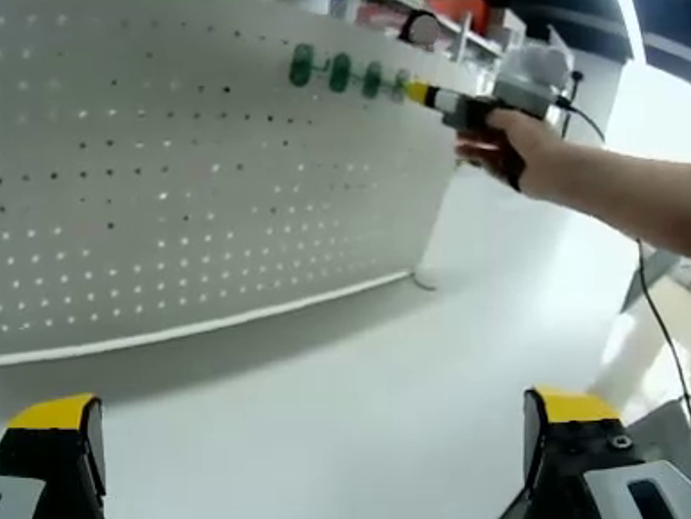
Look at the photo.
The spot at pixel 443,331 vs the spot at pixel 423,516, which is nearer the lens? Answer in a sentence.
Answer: Pretty sure it's the spot at pixel 423,516.
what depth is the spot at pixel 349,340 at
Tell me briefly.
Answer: Around 50 cm.
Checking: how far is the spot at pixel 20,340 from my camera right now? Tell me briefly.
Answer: 28 cm.
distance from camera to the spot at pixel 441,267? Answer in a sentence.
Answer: The spot at pixel 441,267 sits about 75 cm away.
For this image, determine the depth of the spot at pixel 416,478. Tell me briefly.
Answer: 33 cm.
